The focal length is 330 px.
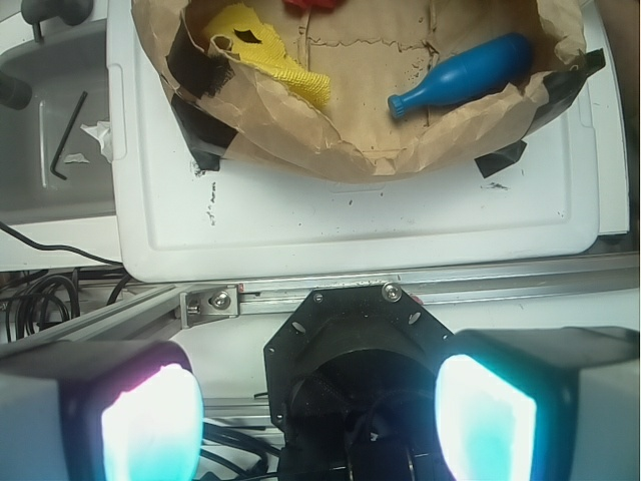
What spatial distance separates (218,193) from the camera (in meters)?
0.292

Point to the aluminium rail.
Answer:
(301, 296)

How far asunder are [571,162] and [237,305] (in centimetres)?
32.0

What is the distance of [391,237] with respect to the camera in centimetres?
28.2

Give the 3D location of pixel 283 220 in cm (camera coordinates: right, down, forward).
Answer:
(-1.8, -2.1, 28.8)

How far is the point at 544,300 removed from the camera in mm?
272

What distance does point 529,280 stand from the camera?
0.274 m

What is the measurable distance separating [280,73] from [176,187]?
0.137 metres

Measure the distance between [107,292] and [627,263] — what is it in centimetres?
48.5

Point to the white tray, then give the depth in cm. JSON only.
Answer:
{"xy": [350, 226], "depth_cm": 28.4}

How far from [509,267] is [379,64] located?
0.675ft

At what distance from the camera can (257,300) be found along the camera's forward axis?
11.32 inches

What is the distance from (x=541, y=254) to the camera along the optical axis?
0.273 m

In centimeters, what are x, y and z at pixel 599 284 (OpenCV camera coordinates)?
(26.0, 3.4, 26.9)

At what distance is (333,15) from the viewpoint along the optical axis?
272 mm

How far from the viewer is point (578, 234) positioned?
0.272 m
